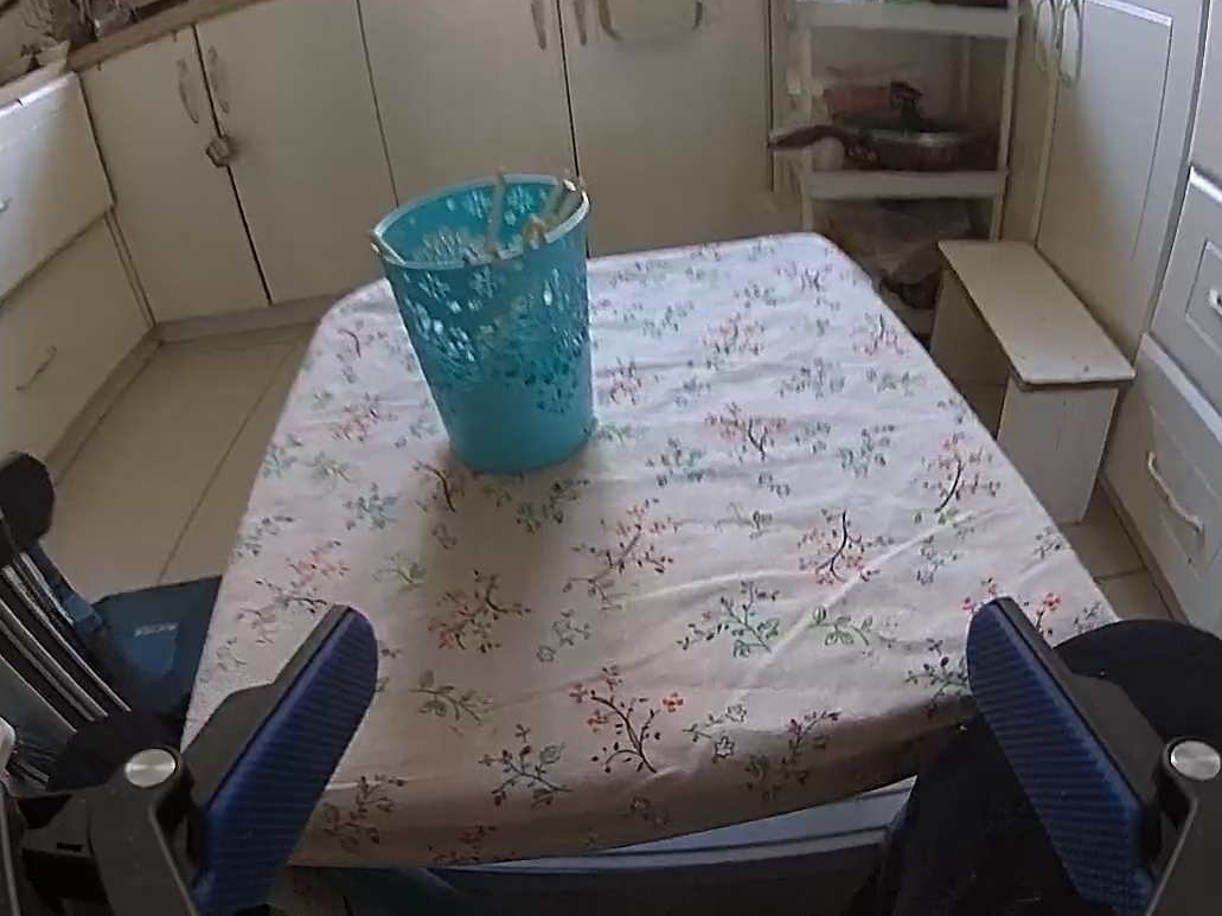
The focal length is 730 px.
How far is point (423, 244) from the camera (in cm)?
45.6
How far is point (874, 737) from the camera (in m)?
0.303
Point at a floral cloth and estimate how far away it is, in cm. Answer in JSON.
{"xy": [673, 540], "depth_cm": 41.5}
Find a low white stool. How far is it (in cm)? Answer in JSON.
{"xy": [1038, 350], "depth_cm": 84.5}
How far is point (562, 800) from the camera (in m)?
0.291
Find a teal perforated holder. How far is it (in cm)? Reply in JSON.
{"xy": [497, 328], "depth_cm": 39.6}
